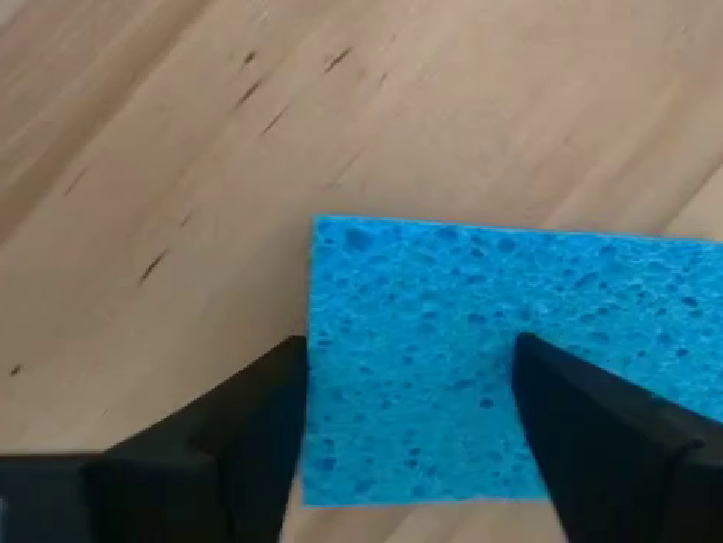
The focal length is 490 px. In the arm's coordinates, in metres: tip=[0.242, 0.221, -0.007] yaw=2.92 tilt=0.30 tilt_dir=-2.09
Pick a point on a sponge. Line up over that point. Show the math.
Sponge: pixel (427, 362)
Going straight down, the gripper lands at: (415, 361)
Error right in the image ~ 0.001 m
Error up in the image ~ 0.000 m
Image right, in the arm's axes = (cos(yaw), sin(yaw)) = (cos(2.92), sin(2.92)) = (-0.976, 0.220)
Image up, in the arm's axes = (-sin(yaw), cos(yaw)) = (-0.220, -0.976)
Move = error right * image right + error up * image up = 0.001 * (-0.976, 0.220) + 0.000 * (-0.220, -0.976) = (-0.001, 0.000) m
Goal = tip + move = (0.242, 0.221) + (-0.001, 0.000) = (0.241, 0.221) m
Distance to move = sqrt((-0.001)**2 + 0.000**2) = 0.001 m
Lined up to begin with (within 0.02 m)? 0.001 < 0.02, so yes
